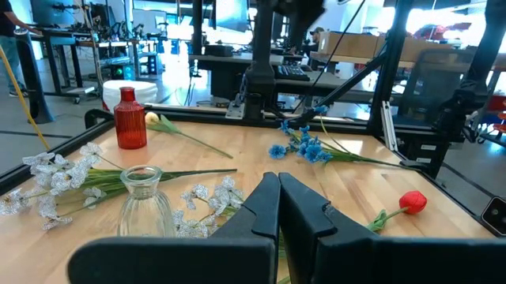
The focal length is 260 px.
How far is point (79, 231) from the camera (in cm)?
30.2
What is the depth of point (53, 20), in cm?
360.8
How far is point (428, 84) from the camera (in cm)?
216.4
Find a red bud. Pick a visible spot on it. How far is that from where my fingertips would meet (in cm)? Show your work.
Where the fingertips would meet: at (278, 189), depth ≈ 11.0 cm
Red bud: at (413, 200), depth ≈ 39.5 cm
Forward = object depth − fingertip depth = 39.5 − 11.0 = 28.5 cm
Right of the fingertips ≈ 23.7 cm
Down from the fingertips ≈ 6.9 cm
Total distance = √(forward² + right² + down²) = √(28.5² + 23.7² + 6.9²) = 37.7 cm
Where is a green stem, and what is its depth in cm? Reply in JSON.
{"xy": [182, 133], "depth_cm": 65.3}
